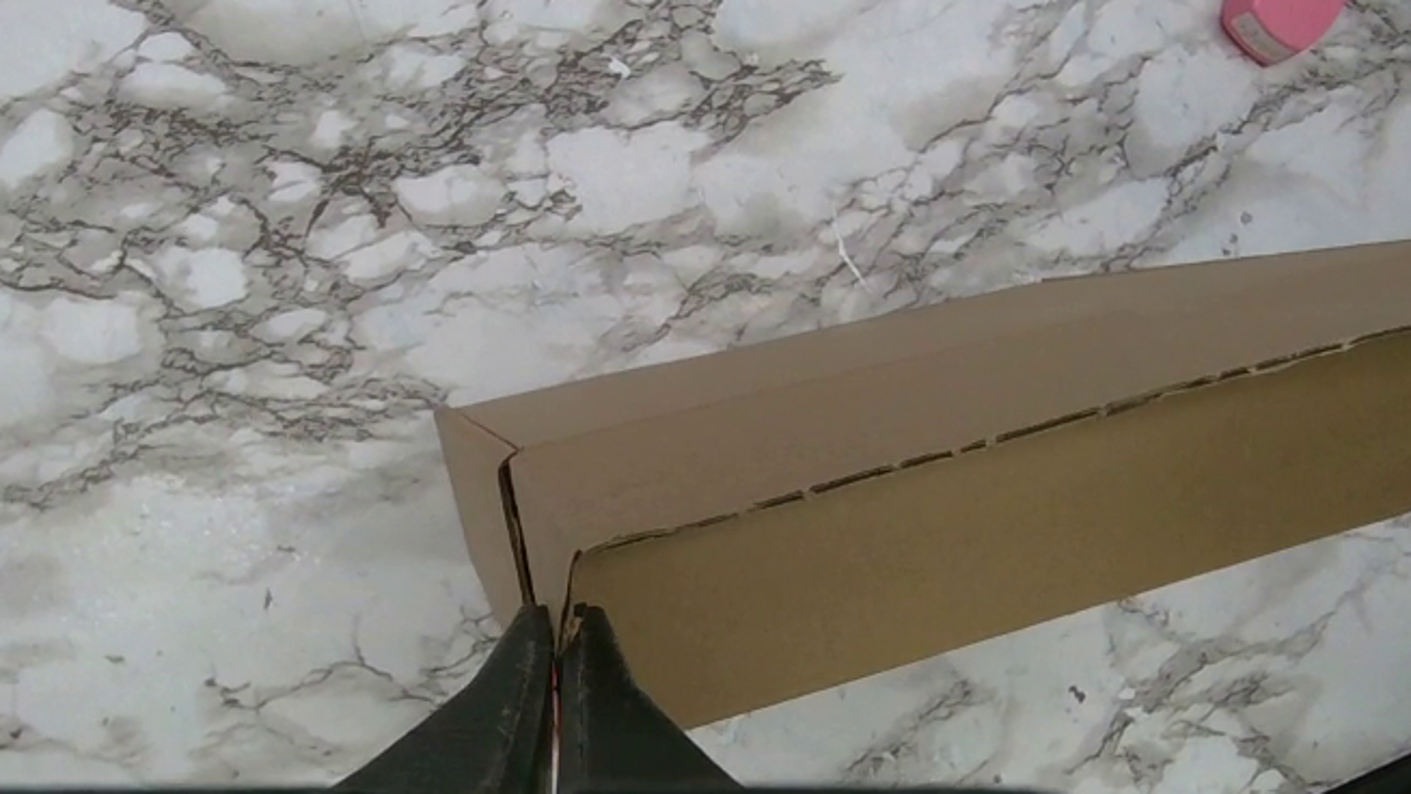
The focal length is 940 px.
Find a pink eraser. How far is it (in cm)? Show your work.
Position in the image: (1291, 29)
Opposite edges: (1222, 20), (1334, 20)
Size in the image = 1334 − 1222 = 112 px
Physical size ≈ 4.6 cm
Depth = focal length × physical size ÷ size in the image = 940 × 4.6 ÷ 112 = 38.6 cm
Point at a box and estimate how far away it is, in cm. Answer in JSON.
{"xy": [1310, 385], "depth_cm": 20.2}
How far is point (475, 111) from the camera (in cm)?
35.0
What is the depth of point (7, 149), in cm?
31.7
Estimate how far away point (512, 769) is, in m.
0.084
